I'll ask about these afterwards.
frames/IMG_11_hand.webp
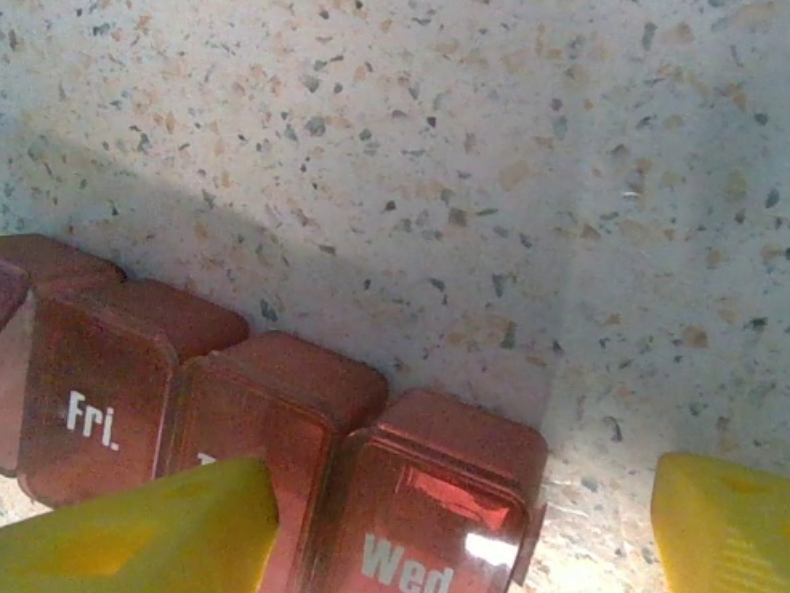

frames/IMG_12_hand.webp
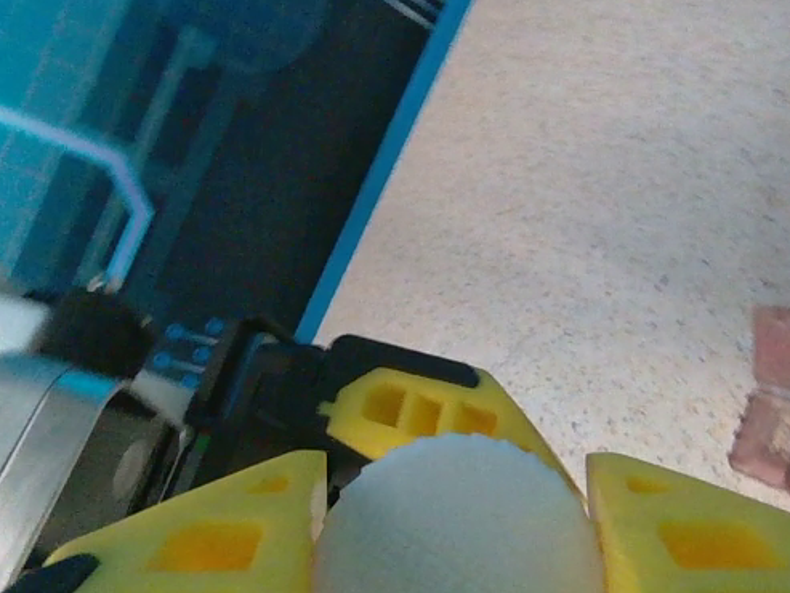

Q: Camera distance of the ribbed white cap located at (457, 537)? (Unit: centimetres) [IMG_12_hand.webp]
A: about 7.4 cm
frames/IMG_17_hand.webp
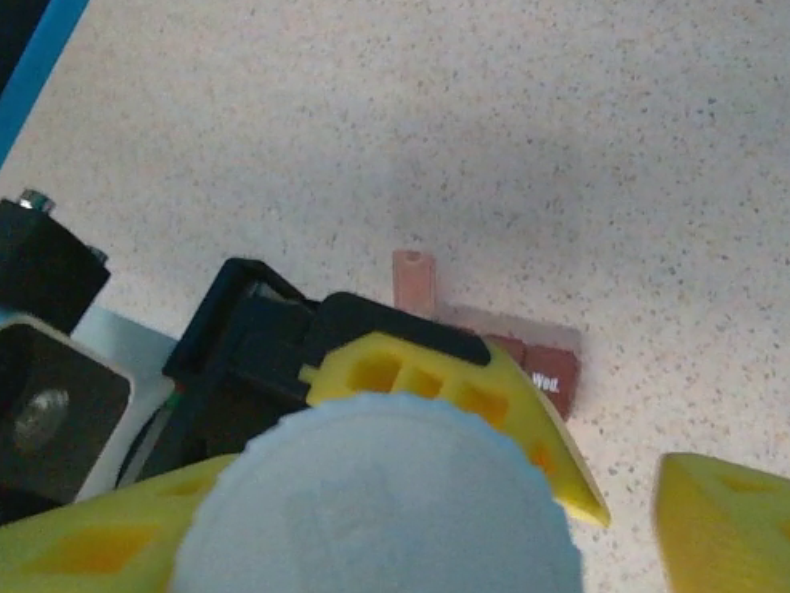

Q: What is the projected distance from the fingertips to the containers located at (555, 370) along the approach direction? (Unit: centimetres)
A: about 20.4 cm
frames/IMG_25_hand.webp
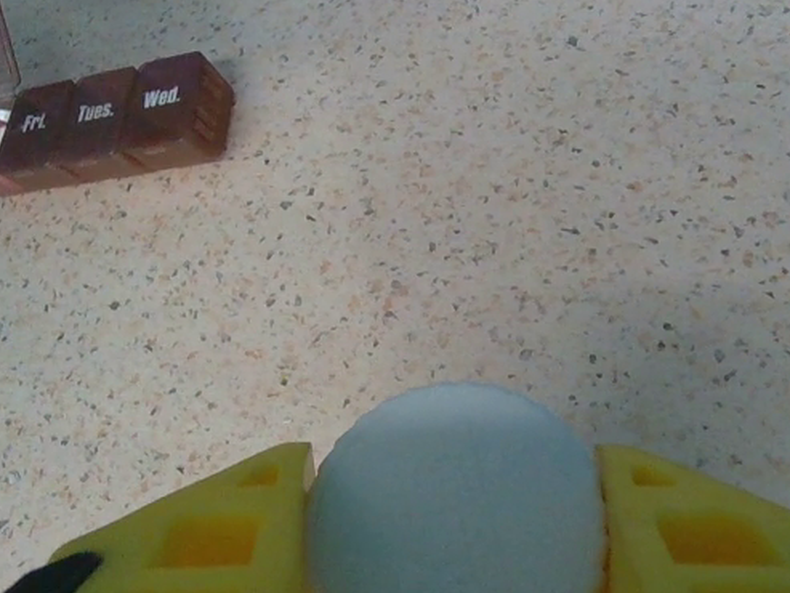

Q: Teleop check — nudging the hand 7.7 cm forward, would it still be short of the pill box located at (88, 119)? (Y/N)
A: Y
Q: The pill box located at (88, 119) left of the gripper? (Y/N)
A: Y
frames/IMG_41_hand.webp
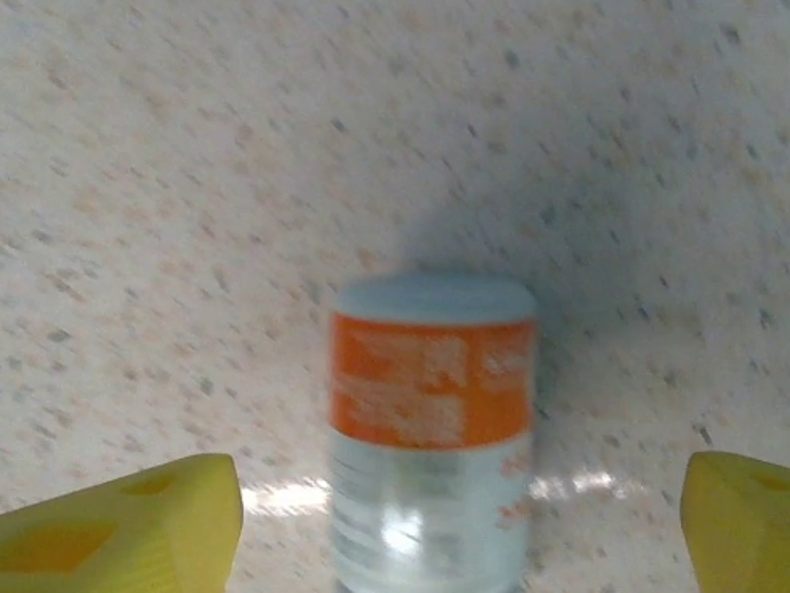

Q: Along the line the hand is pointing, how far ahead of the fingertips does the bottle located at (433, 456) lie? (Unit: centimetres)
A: about 2.0 cm
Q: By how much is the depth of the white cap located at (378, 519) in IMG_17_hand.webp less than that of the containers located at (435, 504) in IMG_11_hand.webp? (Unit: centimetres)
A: 2.4 cm
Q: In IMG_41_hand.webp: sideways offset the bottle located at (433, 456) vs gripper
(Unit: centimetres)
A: 0.5 cm left
